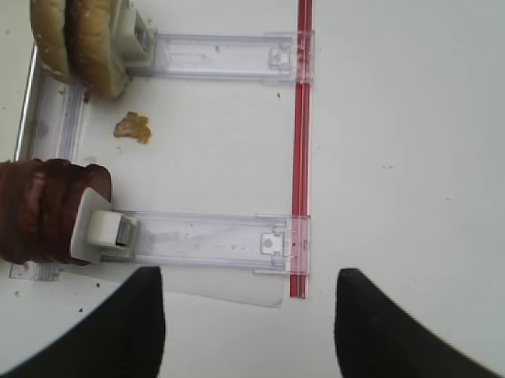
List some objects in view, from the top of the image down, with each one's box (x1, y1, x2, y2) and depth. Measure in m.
- clear plastic rail: [126, 32, 314, 83]; 0.326 m
- brown crumb: [114, 112, 152, 144]; 0.317 m
- clear plastic rail: [102, 212, 309, 274]; 0.293 m

